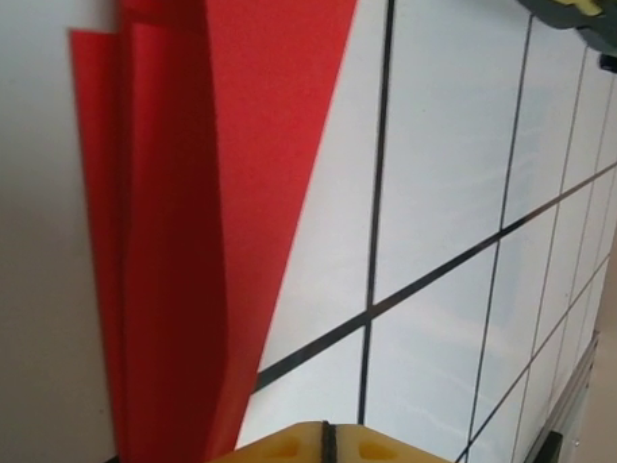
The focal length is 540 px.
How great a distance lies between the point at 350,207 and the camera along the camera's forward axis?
0.383 ft

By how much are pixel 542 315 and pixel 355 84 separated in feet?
0.84

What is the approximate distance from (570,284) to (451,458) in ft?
0.68

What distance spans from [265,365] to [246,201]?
0.04 m

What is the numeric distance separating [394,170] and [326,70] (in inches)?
1.67

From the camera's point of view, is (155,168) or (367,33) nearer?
(155,168)

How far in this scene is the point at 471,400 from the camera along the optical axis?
0.745 feet

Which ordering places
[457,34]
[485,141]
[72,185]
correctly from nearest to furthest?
1. [72,185]
2. [457,34]
3. [485,141]

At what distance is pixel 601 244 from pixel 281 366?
0.45 m

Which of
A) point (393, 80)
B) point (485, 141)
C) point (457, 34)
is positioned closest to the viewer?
point (393, 80)

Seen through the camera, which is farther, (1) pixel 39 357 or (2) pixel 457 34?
(2) pixel 457 34

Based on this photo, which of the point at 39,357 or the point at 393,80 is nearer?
the point at 39,357

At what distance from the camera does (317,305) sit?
114mm

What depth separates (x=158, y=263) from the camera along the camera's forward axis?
0.246 feet

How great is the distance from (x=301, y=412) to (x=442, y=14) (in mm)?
102

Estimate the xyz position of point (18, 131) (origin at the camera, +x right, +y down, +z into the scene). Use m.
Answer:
(-0.032, -0.011, 0.059)

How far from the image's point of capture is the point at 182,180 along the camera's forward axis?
0.243 feet

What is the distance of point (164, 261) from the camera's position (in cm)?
7.5

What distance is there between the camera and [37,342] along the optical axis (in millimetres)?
65

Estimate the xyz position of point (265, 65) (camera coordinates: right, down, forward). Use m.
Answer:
(-0.006, -0.025, 0.081)

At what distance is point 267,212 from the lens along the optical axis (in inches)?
3.39

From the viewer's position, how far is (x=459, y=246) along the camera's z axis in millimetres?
176

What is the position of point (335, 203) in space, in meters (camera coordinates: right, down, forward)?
(0.006, -0.006, 0.112)
